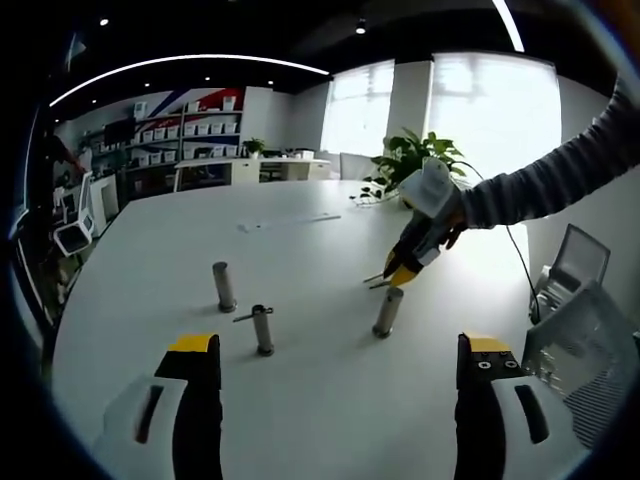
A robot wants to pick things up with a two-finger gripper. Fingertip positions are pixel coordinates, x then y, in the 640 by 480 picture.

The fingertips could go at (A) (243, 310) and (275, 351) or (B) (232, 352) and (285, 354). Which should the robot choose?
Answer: A

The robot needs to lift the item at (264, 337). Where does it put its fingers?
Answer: [[235, 332], [283, 326]]

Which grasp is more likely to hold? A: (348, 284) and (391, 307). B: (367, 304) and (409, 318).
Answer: B

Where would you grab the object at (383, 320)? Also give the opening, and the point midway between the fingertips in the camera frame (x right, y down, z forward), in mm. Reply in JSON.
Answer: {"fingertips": [[377, 301], [398, 322]], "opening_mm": 42, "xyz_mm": [63, 79, 235]}

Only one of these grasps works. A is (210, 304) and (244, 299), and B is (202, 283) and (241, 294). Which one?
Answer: B

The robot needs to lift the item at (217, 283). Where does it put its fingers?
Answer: [[208, 289], [239, 283]]

